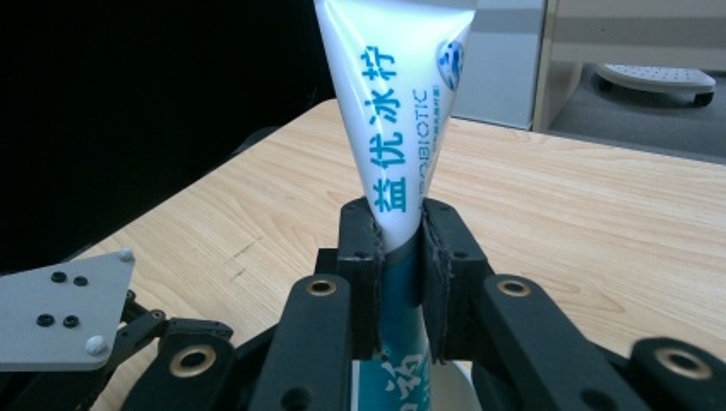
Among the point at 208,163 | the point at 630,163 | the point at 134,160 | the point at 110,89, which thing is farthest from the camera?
the point at 208,163

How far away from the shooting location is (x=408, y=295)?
93mm

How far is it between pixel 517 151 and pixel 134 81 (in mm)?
1229

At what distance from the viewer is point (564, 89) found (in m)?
1.506

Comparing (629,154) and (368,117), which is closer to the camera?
(368,117)

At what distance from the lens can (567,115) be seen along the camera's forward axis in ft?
5.036

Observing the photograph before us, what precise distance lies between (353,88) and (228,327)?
0.208 meters

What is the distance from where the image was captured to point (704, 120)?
4.432 feet

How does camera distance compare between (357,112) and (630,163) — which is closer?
(357,112)

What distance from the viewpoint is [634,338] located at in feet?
0.693

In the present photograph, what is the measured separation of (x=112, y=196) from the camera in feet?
4.062

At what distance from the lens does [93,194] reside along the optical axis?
1187mm

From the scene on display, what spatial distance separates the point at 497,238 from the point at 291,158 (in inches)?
9.93

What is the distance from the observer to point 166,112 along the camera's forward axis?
128.7 centimetres

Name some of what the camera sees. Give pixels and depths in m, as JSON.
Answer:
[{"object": "tube", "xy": [394, 144], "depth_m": 0.086}]

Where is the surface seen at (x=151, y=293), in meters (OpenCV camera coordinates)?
(-0.173, 0.073, 0.304)

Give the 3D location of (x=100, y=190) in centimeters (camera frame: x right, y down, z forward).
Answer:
(-85.4, -4.6, 120.3)

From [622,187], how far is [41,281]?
0.377 metres
